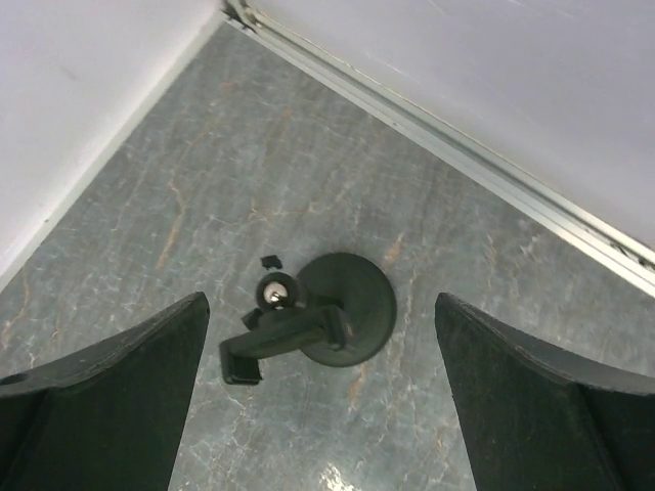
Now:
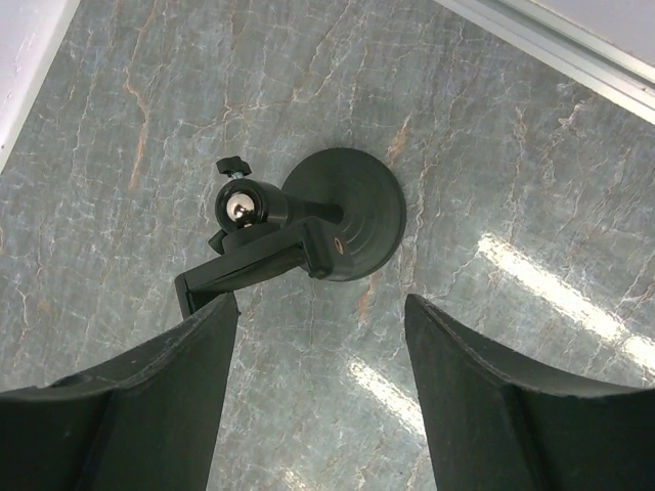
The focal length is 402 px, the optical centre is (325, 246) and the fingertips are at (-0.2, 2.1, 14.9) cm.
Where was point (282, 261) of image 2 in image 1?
[304, 337]
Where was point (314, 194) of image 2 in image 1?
[321, 289]
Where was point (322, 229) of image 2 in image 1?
[339, 315]
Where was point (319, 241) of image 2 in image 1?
[336, 324]
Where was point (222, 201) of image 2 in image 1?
[261, 287]
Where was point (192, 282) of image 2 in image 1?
[234, 348]
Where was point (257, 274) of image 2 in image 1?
[284, 346]
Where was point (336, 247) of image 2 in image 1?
[347, 330]
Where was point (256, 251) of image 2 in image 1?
[286, 327]
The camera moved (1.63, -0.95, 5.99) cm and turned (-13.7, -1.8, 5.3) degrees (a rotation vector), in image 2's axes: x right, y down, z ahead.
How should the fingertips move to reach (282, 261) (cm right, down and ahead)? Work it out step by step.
Match in image 1: (304, 337)
Lens distortion: small
Without the rotation = (304, 337) rotated by (13.7, 1.8, -5.3) degrees = (321, 240)
Disparity in x = 321 − 282 = 39 px
Pixels from centre = 321 − 325 = -4 px
Depth = (focal length × move right − pixels from centre × move ahead) / disparity = (402 × 1.63 − (-4) × 5.99) / 39 = (655.26 − (-23.96)) / 39 = 679.22 / 39 = 17.4 cm
Right of the camera = (x − centre x) × depth / focal length = (282 − 325) × 17.4 / 402 = -1.9 cm
Down from the camera = (y − centre y) × depth / focal length = (261 − 246) × 17.4 / 402 = 0.6 cm
From the fingertips = (right, down, depth) − fingertips = (-1.9, 0.6, 17.4) − (-0.2, 2.1, 14.9) = (-1.7, -1.5, 2.5) cm
Is that point where the fingertips would close? no
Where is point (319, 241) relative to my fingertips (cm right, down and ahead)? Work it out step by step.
Match in image 1: (336, 324)
Lens distortion: small
Without the rotation = (336, 324) rotated by (13.7, 1.8, -5.3) degrees = (351, 225)
Disparity in x = 351 − 319 = 32 px
Pixels from centre = 351 − 325 = 26 px
Depth = (focal length × move right − pixels from centre × move ahead) / disparity = (402 × 1.63 − 26 × 5.99) / 32 = (655.26 − 155.74) / 32 = 499.52 / 32 = 15.6 cm
Right of the camera = (x − centre x) × depth / focal length = (319 − 325) × 15.6 / 402 = -0.2 cm
Down from the camera = (y − centre y) × depth / focal length = (241 − 246) × 15.6 / 402 = -0.2 cm
From the fingertips = (right, down, depth) − fingertips = (-0.2, -0.2, 15.6) − (-0.2, 2.1, 14.9) = (0.0, -2.3, 0.7) cm
Is that point where the fingertips would close? no
